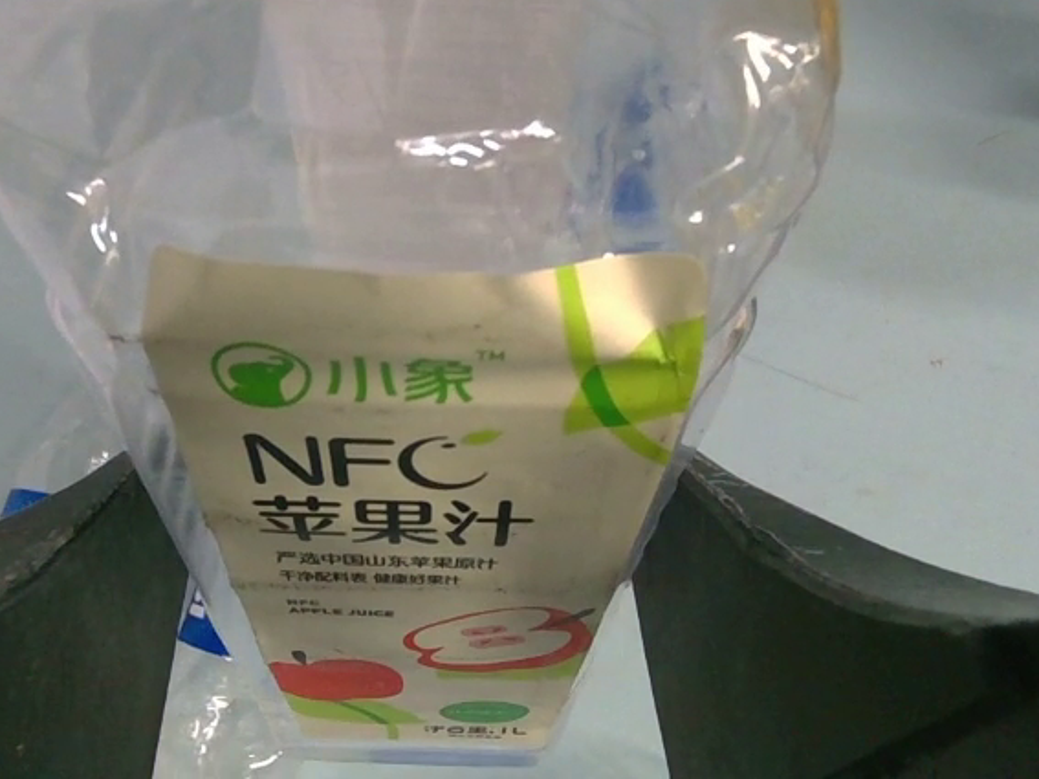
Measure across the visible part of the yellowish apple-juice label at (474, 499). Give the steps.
Real size ≈ 5.5 cm
Opposite edges: (197, 498), (653, 501)
Apparent size = sqrt((653 - 197)^2 + (501 - 498)^2) = 456 px
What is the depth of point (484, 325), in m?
0.08
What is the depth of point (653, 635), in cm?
12.5
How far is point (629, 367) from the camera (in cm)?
7.9
